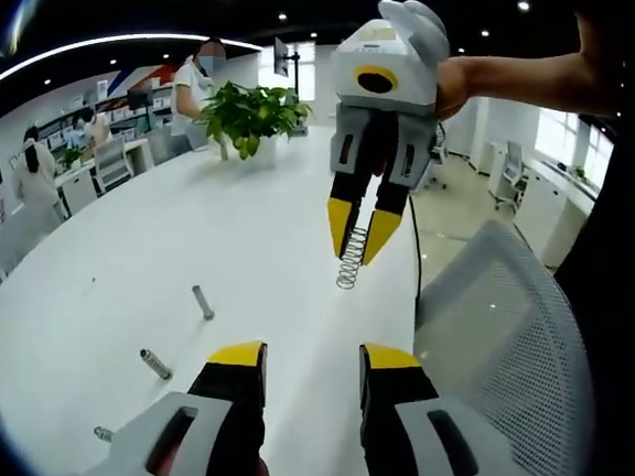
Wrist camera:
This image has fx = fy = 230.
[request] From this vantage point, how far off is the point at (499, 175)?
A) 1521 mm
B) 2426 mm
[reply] B) 2426 mm
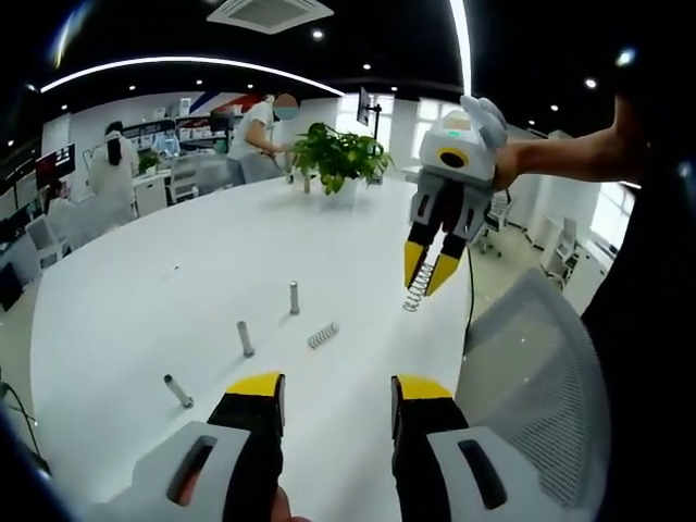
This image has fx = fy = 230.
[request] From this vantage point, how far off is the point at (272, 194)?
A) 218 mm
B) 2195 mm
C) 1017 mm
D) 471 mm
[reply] C) 1017 mm
